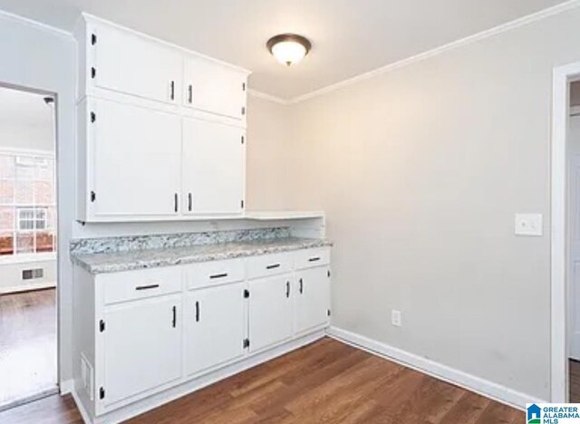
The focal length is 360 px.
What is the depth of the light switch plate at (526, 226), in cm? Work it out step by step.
Endpoints: (514, 224), (543, 224)
True size ≈ 17.9 cm
Apparent size = 543 - 514 = 29 px
Distance from the camera = focal length * true size / apparent size = 360 * 17.9 / 29 = 222.2 cm
